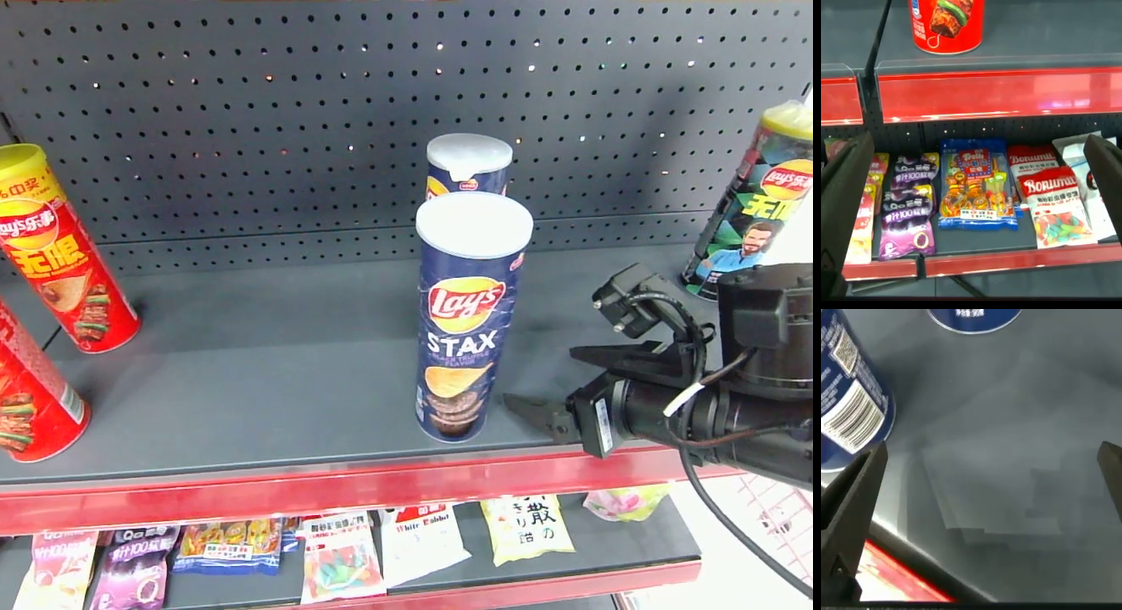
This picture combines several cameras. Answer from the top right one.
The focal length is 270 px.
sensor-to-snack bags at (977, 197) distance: 58.2 centimeters
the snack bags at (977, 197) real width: 15.2 centimeters
